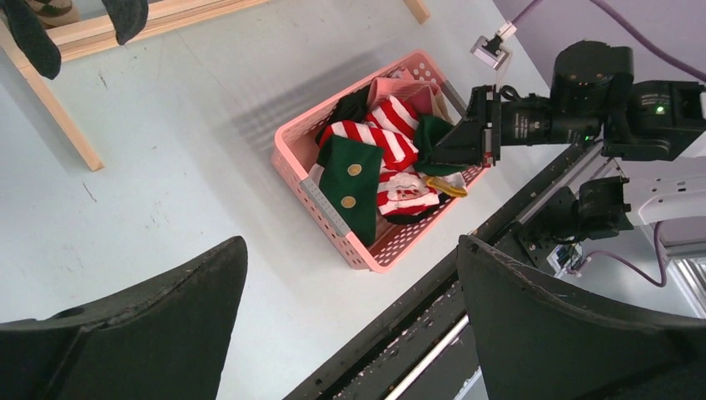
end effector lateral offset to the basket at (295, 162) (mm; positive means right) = -66
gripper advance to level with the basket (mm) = 212
